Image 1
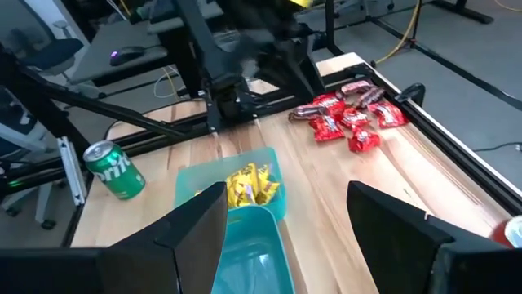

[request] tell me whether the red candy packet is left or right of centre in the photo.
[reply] right
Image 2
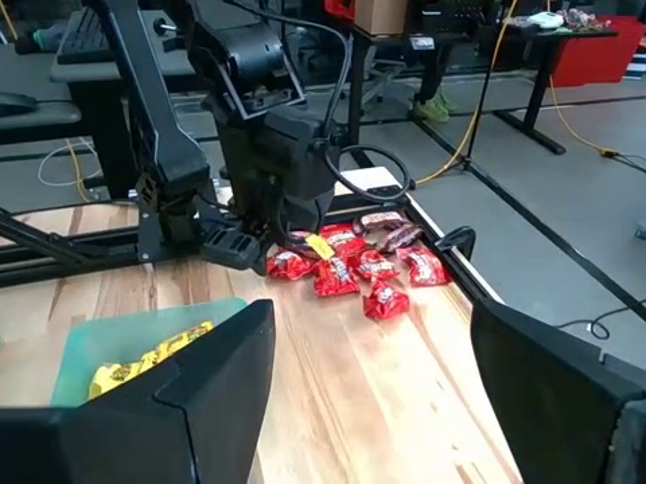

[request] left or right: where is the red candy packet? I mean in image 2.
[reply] right
